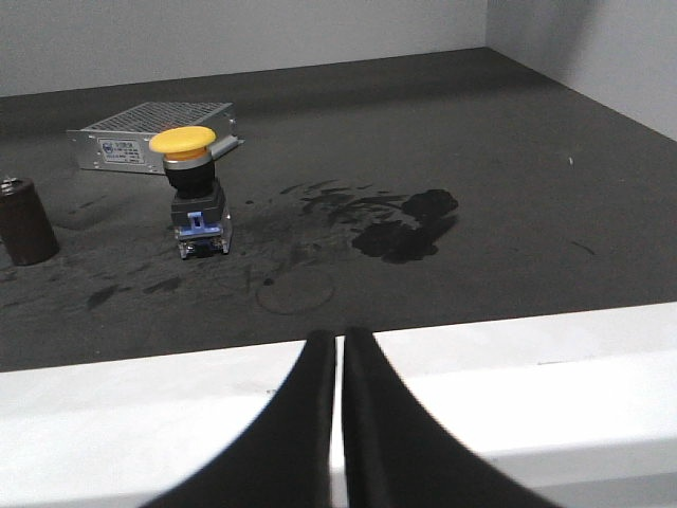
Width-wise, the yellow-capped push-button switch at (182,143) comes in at 3.4 cm.
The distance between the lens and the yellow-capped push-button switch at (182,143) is 30.3 cm.
